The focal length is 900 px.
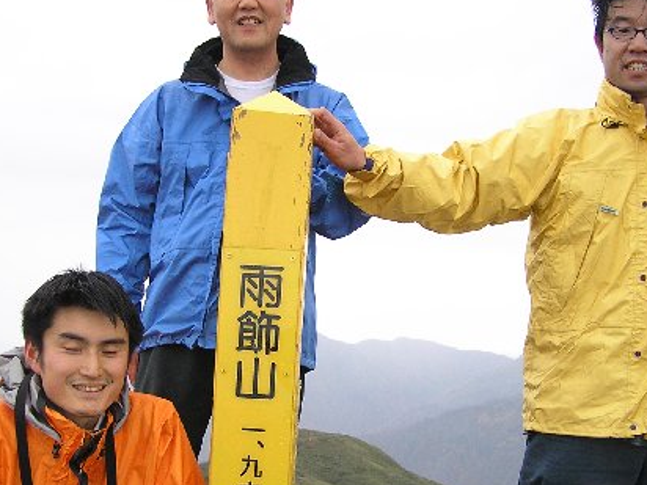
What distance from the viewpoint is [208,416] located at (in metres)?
4.44

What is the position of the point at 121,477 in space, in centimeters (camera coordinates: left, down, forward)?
(90, 105, 395)

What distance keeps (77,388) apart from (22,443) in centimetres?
33

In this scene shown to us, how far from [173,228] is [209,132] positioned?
1.70 feet

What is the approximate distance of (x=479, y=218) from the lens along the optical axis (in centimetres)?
417

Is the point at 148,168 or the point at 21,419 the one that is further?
the point at 148,168

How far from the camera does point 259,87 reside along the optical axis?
182 inches

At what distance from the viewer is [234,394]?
366cm

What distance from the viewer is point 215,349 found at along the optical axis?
154 inches

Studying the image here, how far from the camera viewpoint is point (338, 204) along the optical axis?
14.5 feet

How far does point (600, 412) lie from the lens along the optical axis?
156 inches

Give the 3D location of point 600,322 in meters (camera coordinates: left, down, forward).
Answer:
(-1.26, 0.36, 4.08)

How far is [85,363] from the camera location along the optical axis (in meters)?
3.90

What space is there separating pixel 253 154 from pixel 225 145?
85 cm

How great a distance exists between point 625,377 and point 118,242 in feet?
8.28

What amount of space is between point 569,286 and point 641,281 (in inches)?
12.5

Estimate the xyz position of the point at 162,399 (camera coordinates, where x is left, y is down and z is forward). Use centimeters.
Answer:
(75, 73, 417)

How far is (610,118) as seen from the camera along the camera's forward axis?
14.2 feet

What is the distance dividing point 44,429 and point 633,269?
8.90 feet

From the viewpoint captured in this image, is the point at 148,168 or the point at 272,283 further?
the point at 148,168
